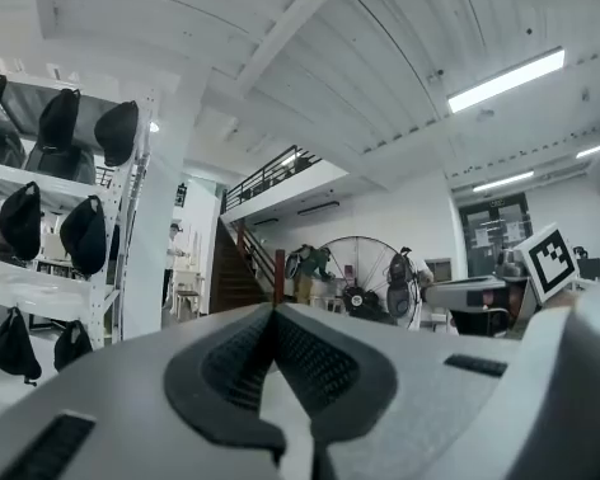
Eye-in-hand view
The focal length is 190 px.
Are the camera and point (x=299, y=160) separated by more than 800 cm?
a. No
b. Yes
a. No
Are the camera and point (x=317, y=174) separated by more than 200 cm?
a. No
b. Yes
b. Yes
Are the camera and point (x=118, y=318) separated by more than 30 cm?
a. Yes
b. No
a. Yes
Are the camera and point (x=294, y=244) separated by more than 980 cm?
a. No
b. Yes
a. No
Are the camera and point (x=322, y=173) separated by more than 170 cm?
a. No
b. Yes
b. Yes
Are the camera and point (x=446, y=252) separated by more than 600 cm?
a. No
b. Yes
a. No
